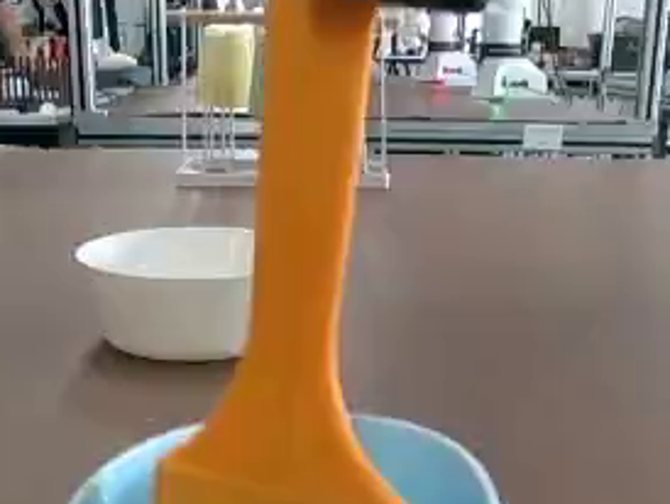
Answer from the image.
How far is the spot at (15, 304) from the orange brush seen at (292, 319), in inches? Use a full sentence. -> The spot at (15, 304) and the orange brush seen at (292, 319) sit about 19.0 inches from each other.
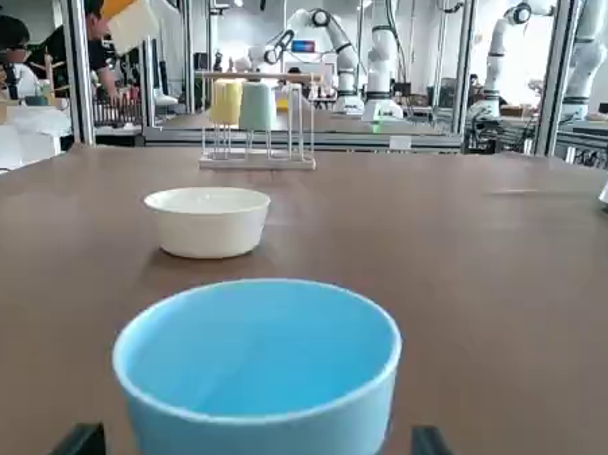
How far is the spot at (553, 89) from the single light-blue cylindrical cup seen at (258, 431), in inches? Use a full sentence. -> The spot at (553, 89) and the single light-blue cylindrical cup seen at (258, 431) sit about 57.7 inches from each other.
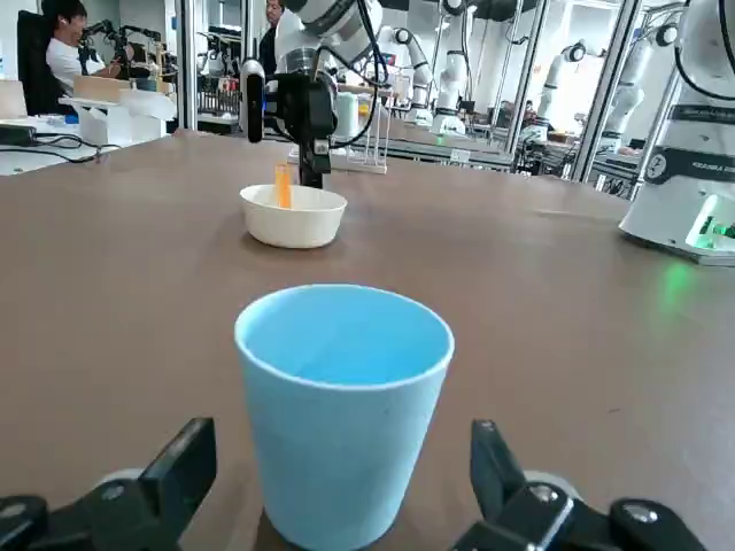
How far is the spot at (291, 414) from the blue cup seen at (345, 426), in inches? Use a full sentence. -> The spot at (291, 414) and the blue cup seen at (345, 426) sit about 0.7 inches from each other.
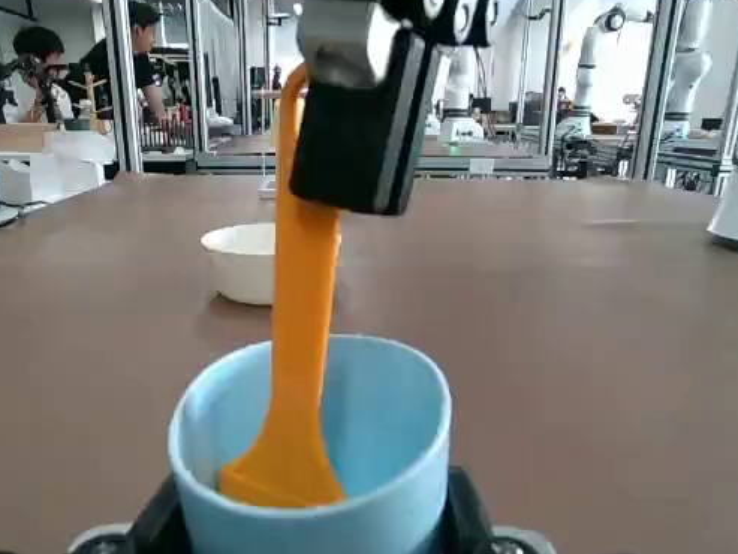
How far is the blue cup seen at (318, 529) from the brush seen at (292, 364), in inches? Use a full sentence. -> The blue cup seen at (318, 529) and the brush seen at (292, 364) sit about 1.4 inches from each other.
